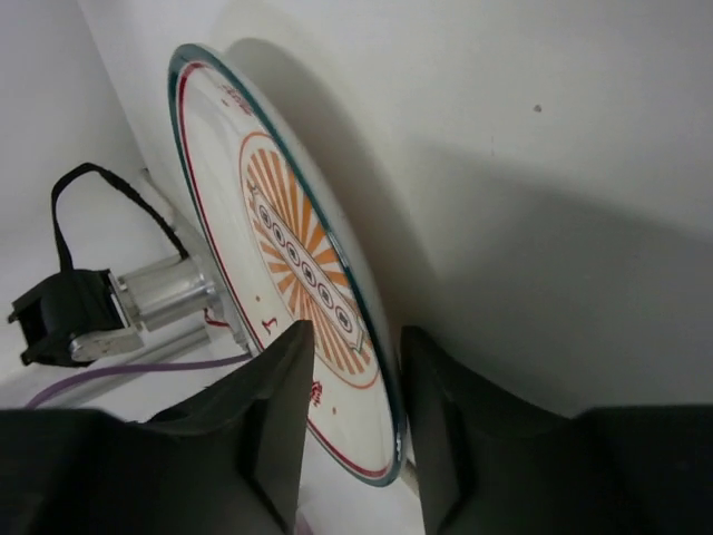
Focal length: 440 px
Q: Pixel <238, 497> further away than pixel <427, 200>?
A: no
Q: Give the 3D distance separating pixel <251, 98> and pixel <252, 381>. (Unit: meters)
A: 0.077
Q: Tell me how far into the scene pixel <607, 204> sits, measured from the camera. (Unit: meters)
A: 0.069
